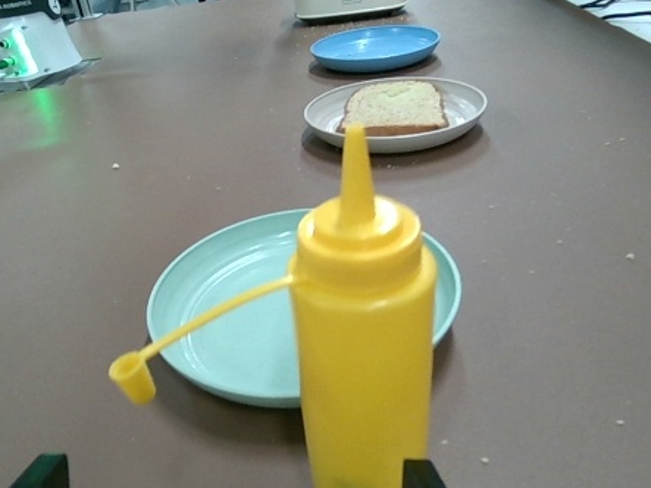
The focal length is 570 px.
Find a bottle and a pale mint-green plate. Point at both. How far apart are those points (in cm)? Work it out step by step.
Bottle: pixel (360, 268), depth ~ 16.0 cm
Pale mint-green plate: pixel (240, 356), depth ~ 34.6 cm
Difference in the image plane ~ 7.2 cm
Depth difference = 34.6 - 16.0 = 18.6 cm
Straight-line distance = sqrt(difference in the image plane**2 + depth difference**2) = sqrt(7.2**2 + 18.6**2) = 19.9 cm
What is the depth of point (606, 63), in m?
0.746
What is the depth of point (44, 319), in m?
0.414
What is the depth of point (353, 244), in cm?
16.2
